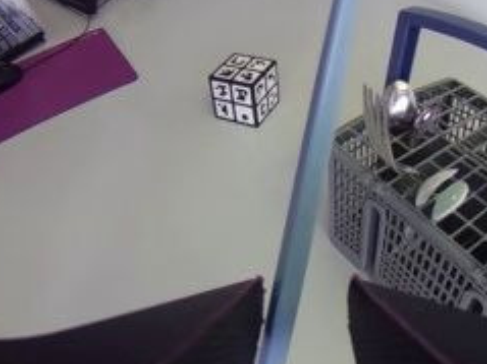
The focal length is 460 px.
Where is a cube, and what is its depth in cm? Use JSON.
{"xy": [241, 80], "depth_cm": 51.5}
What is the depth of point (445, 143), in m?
0.332
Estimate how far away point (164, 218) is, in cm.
44.6
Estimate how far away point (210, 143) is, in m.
0.528
